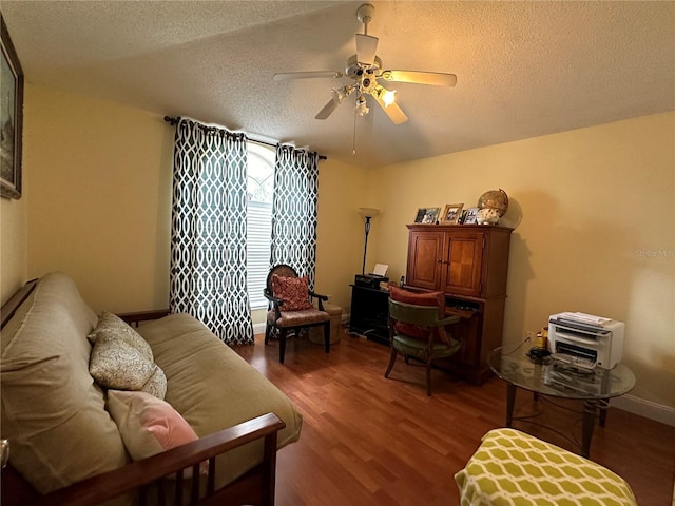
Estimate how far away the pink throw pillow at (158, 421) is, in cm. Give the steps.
Edge pixels: (109, 389), (141, 459)
Actual size ≈ 27.6 cm
Size in pixels = √((141 − 109)² + (459 − 389)²) = 77 px
Focal length ≈ 300 px
Distance = focal length × actual size / size in pixels = 300 × 27.6 / 77 = 107.5 cm
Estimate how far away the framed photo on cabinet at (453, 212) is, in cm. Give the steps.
Edge pixels: (440, 224), (463, 204)
Actual size ≈ 36.8 cm
Size in pixels = √((463 − 440)² + (224 − 204)²) = 30 px
Distance = focal length × actual size / size in pixels = 300 × 36.8 / 30 = 368.0 cm
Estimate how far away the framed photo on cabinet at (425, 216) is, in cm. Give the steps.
Edge pixels: (415, 215), (439, 215)
Actual size ≈ 30.7 cm
Size in pixels = 439 − 415 = 24 px
Distance = focal length × actual size / size in pixels = 300 × 30.7 / 24 = 383.8 cm
